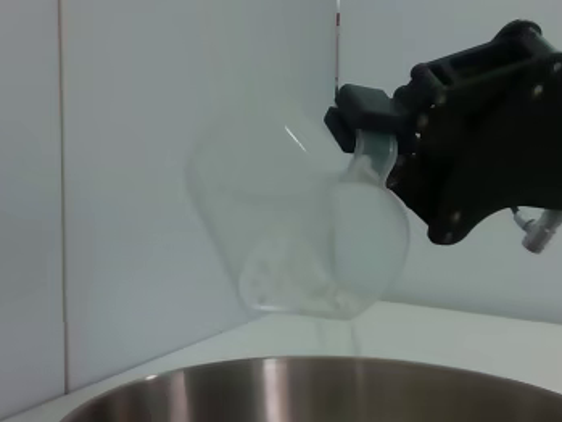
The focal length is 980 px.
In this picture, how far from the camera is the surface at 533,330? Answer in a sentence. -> From where the picture was taken, the surface at 533,330 is about 34.4 inches away.
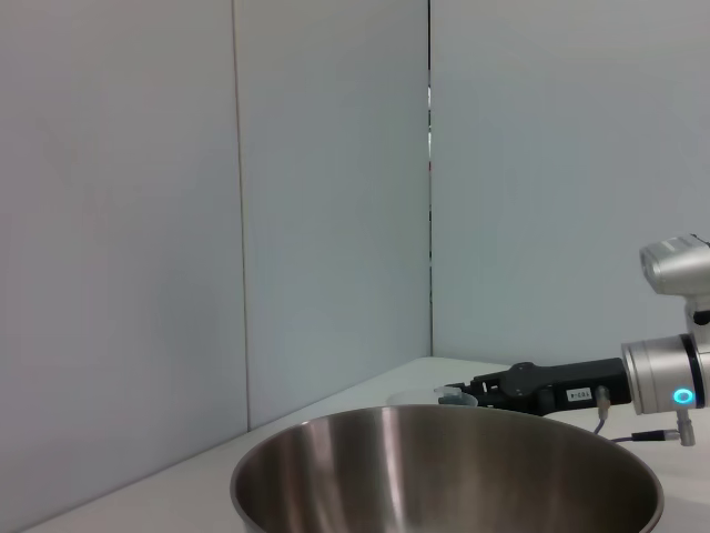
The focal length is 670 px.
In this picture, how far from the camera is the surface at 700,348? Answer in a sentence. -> From where the picture was taken, the surface at 700,348 is about 19.4 inches away.
